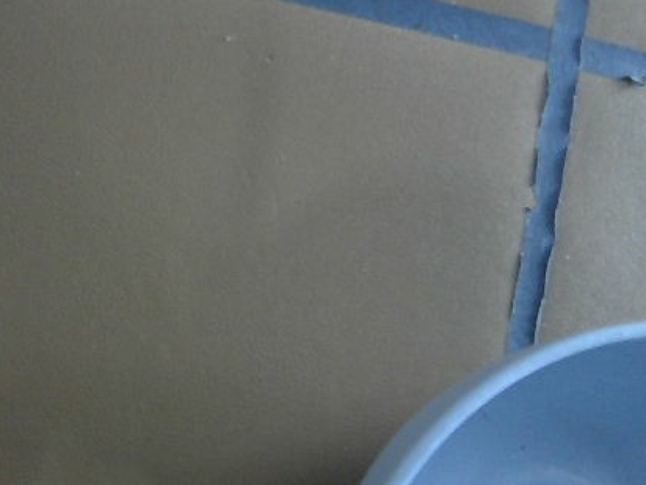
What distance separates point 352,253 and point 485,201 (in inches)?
1.62

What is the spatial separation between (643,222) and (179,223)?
0.440ft

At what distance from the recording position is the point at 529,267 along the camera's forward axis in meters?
0.21

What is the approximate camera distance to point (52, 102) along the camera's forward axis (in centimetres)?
18.1

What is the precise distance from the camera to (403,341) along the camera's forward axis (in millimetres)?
200

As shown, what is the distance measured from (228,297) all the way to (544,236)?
92 mm

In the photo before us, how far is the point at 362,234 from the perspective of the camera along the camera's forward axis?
0.20 meters

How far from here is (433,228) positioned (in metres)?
0.20

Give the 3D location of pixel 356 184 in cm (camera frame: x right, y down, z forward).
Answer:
(0.9, -1.6, 20.0)

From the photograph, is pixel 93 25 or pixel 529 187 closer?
pixel 93 25

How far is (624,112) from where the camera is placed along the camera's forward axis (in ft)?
0.72

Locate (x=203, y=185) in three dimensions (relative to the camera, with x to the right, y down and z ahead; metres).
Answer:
(-0.031, -0.015, 0.190)

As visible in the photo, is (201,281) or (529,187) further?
(529,187)

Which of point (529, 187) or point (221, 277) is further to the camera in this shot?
point (529, 187)

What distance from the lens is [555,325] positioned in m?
0.21

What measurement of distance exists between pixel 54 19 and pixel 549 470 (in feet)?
0.57

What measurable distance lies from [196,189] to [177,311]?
1.27 inches

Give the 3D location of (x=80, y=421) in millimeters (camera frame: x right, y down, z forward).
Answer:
(-61, 45, 180)

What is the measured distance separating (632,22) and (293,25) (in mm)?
101

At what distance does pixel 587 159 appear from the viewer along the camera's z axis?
0.709 ft

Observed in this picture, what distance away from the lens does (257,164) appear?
194 mm
